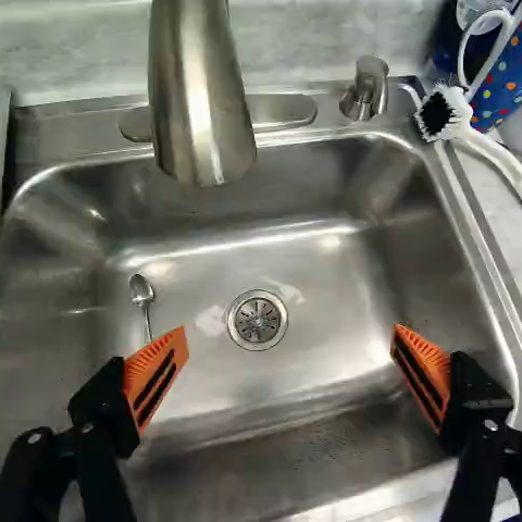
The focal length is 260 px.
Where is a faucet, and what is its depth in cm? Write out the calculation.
Pixel: (195, 110)
Endpoints: (149, 95), (244, 89)
Apparent span = √((244 − 149)² + (95 − 89)²) = 95 px
Actual span ≈ 4.7 cm
Depth = focal length × actual span ÷ apparent span = 260 × 4.7 ÷ 95 = 12.9 cm
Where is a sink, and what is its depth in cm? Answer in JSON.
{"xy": [331, 278], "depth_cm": 52.0}
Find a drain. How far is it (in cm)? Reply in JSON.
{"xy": [256, 320], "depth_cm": 48.8}
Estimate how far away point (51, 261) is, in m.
0.332
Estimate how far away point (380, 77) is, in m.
0.313
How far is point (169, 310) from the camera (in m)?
0.477
